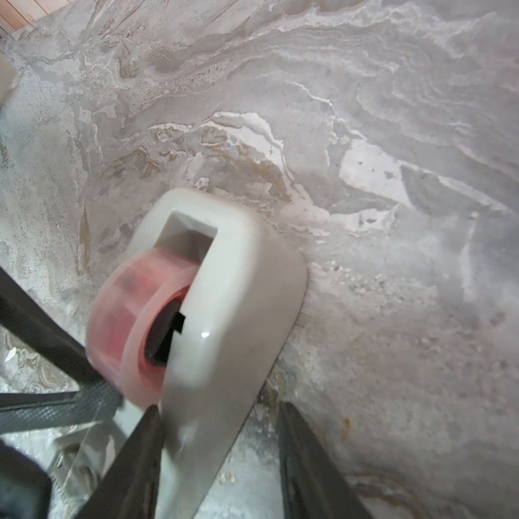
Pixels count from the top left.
Does the extended centerline of the gripper come within 0.03 metres of the roll near column 134, row 314? Write 1 for yes and 0 for no.
Answer:
0
Forward gap along the gripper's pointing direction between gripper tips and the roll near column 134, row 314?
Answer:
~0.007 metres
